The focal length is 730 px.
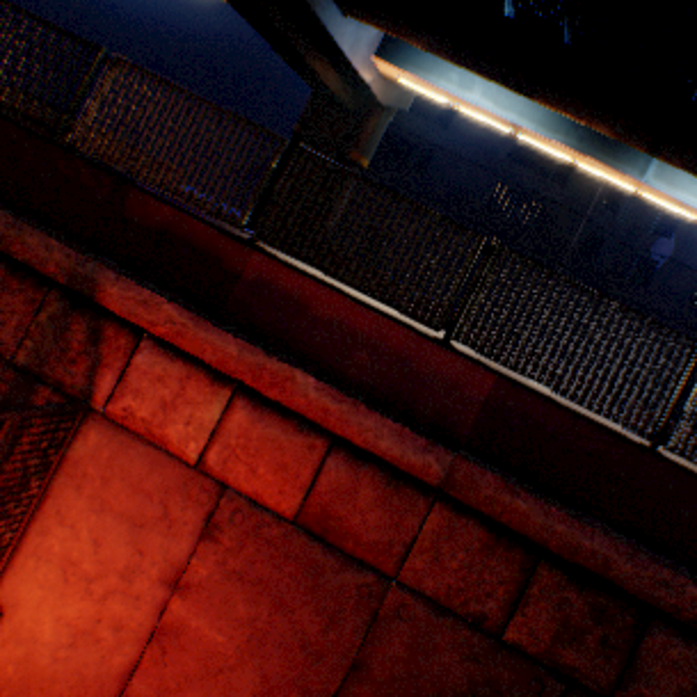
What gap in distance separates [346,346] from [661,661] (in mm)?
4489

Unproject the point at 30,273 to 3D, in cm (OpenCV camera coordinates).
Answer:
(-338, -88, 892)

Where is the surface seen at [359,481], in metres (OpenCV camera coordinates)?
(0.20, 1.35, 7.84)

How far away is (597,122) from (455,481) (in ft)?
50.3

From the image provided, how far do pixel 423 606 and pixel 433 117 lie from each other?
1480 inches

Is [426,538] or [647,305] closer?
[426,538]

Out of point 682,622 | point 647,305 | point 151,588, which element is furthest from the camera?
point 647,305

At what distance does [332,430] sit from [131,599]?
2.81 meters

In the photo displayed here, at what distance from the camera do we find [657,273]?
37.4 meters

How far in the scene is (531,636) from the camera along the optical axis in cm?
732

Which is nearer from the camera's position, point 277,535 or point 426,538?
point 426,538

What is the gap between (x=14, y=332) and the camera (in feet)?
29.4

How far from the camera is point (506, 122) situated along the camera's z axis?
2438 cm

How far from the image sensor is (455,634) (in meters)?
7.57

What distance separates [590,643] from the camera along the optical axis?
7.15 m

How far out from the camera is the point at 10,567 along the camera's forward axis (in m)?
8.99

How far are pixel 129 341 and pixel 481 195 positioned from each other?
33872 millimetres

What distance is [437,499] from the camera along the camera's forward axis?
760 centimetres

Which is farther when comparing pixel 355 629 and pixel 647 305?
pixel 647 305

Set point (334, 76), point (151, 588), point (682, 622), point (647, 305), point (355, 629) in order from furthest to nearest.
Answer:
point (647, 305)
point (334, 76)
point (151, 588)
point (355, 629)
point (682, 622)

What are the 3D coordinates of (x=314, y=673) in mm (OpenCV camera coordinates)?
(-245, 3287, 8009)

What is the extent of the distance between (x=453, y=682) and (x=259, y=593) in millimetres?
2197

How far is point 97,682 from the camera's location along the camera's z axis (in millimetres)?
8700
